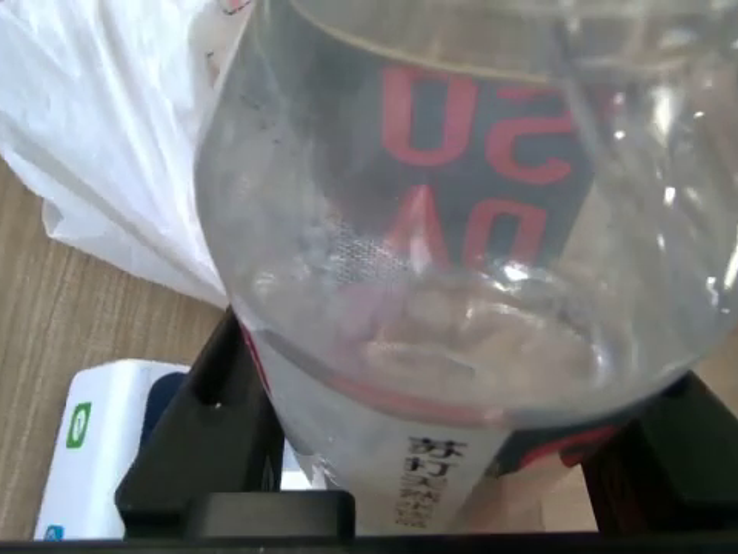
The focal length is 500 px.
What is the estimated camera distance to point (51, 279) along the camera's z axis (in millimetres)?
223

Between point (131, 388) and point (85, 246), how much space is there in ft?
0.256

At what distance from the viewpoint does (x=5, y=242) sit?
0.214 meters

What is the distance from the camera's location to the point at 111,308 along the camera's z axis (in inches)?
9.42

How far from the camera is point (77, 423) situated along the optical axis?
204 mm

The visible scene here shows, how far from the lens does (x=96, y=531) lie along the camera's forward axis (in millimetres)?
177

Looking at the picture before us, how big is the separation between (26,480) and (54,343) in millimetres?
57

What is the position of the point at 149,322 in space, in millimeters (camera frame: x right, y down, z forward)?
(-110, 23, 250)

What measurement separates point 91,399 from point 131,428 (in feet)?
0.085

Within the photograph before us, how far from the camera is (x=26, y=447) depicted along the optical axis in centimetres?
20.8

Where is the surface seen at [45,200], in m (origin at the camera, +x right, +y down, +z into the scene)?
(-0.144, -0.034, 0.222)

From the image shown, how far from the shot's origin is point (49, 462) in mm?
212

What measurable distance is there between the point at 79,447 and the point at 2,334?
5.9 cm

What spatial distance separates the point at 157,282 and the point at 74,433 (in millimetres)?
79

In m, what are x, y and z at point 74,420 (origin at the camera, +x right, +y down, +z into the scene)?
(-0.123, 0.060, 0.207)

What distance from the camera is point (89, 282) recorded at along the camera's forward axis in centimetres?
23.5

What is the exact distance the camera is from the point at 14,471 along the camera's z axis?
0.203 metres
